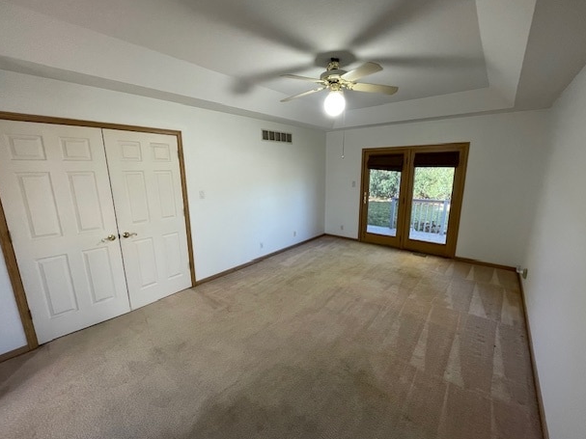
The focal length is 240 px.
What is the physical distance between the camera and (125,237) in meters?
2.88

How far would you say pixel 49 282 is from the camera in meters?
2.45

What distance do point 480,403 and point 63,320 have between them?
3828 millimetres

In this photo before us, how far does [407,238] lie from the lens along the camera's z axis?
488 cm

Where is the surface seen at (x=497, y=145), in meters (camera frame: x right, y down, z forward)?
(3.21, -1.16, 3.74)

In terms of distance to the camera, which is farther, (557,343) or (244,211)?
(244,211)

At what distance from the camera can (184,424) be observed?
165cm

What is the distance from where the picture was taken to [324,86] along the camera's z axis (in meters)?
2.54

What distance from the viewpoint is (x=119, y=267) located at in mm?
2878

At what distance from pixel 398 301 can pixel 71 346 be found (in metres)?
3.57

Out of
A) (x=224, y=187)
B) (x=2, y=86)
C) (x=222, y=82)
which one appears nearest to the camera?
(x=2, y=86)

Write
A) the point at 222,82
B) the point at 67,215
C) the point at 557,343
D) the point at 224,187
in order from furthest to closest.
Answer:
the point at 224,187 > the point at 222,82 > the point at 67,215 > the point at 557,343

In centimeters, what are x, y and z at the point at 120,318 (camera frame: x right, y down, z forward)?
(-199, 115, 286)

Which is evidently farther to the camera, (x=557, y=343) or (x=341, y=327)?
(x=341, y=327)

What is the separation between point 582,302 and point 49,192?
13.5 ft

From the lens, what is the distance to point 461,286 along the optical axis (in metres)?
3.42

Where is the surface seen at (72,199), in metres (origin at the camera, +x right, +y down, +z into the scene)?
(-2.19, -0.20, 2.49)

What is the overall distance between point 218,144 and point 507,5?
3226 mm

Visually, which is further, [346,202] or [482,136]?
[346,202]

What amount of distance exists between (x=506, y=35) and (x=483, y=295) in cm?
294

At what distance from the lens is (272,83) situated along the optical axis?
10.8 ft

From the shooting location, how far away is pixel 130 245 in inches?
116

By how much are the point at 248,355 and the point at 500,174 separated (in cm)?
445
